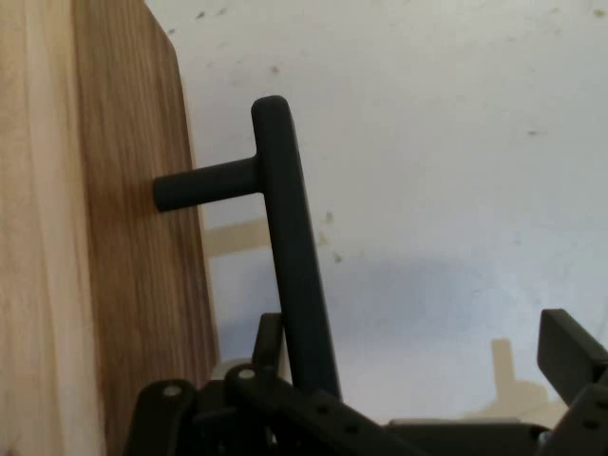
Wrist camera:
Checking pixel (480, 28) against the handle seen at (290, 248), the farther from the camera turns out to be pixel (480, 28).
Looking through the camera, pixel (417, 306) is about 25 centimetres away.
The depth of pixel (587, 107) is 26 centimetres.
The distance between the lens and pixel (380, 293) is 26 centimetres.
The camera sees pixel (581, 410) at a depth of 11 centimetres.
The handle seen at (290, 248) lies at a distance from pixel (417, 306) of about 9 centimetres.
